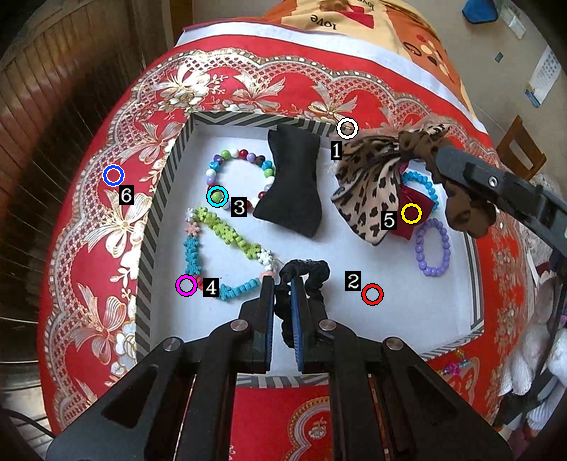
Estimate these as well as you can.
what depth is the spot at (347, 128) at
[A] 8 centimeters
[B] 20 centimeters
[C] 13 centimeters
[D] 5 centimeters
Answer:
B
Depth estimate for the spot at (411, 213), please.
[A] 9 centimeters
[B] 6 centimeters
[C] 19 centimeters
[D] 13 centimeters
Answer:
C
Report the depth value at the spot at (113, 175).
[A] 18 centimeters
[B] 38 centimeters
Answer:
A
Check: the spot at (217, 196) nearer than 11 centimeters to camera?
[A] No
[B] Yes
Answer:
A
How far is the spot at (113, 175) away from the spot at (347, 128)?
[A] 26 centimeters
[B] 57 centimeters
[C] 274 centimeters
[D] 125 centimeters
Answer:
A
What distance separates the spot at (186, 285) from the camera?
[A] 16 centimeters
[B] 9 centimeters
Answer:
A
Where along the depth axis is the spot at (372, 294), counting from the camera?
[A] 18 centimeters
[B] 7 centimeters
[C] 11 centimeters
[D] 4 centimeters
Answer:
A
